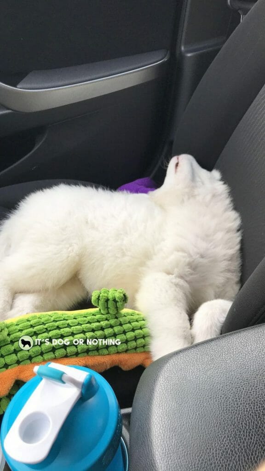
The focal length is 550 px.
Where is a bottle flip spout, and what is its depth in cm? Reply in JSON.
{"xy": [47, 411], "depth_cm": 37.7}
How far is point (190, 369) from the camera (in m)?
0.399
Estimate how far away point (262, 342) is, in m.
0.397
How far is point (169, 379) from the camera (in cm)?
40.1
